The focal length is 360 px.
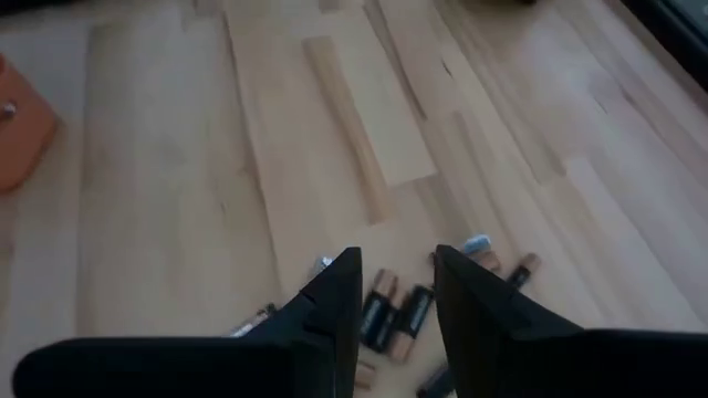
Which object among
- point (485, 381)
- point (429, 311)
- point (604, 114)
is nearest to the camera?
point (485, 381)

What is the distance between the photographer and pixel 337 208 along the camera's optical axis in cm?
27.1

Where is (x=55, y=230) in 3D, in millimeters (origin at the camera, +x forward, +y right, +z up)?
(267, -225, -22)

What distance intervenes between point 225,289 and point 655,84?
39.6 centimetres

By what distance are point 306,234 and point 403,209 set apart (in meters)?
0.073

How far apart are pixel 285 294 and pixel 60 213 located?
18.9 cm

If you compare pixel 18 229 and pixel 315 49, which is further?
pixel 315 49

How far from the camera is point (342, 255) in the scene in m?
0.096

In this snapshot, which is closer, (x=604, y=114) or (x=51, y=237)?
(x=51, y=237)

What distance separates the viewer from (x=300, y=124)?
305 mm

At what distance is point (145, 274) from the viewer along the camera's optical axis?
0.252m

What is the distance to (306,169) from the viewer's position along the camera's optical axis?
28.6cm

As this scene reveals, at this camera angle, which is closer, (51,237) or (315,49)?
(51,237)

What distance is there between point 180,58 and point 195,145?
10.5cm

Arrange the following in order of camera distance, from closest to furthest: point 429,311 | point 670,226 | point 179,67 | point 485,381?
point 485,381 < point 429,311 < point 670,226 < point 179,67

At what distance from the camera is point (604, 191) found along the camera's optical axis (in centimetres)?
27.2

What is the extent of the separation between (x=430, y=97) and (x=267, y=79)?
0.485 ft

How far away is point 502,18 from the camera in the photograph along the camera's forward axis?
355 millimetres

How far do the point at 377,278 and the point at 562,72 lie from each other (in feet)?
0.837

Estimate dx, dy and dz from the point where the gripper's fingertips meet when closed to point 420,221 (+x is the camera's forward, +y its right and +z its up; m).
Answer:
(0.156, 0.036, 0.004)

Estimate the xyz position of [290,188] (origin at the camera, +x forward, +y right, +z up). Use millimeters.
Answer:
(279, -51, 10)

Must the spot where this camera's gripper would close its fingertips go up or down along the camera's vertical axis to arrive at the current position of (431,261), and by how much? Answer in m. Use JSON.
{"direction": "down", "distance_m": 0.023}

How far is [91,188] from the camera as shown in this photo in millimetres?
282

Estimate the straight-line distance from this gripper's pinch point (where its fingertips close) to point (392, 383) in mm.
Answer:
143

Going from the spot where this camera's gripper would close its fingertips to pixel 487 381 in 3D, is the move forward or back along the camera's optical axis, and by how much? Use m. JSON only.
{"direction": "back", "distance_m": 0.041}

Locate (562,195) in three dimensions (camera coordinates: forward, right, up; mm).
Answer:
(272, 155, 5)

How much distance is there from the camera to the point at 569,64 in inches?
12.92
